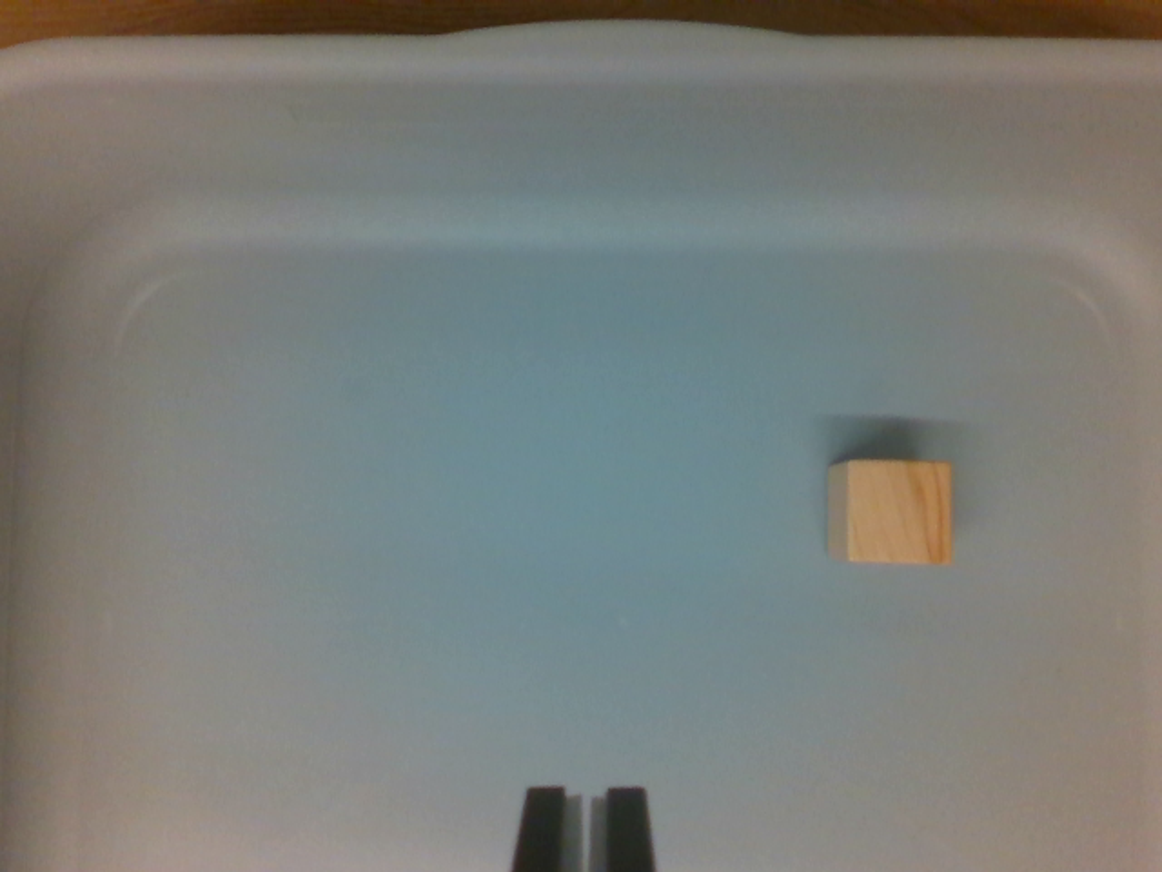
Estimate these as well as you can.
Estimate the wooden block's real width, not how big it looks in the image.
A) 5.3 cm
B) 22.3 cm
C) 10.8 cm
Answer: A
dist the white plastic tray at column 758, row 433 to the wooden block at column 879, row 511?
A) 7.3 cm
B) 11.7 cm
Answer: A
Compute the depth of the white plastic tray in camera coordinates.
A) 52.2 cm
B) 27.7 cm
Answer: A
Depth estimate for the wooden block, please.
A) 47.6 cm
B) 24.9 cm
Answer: A
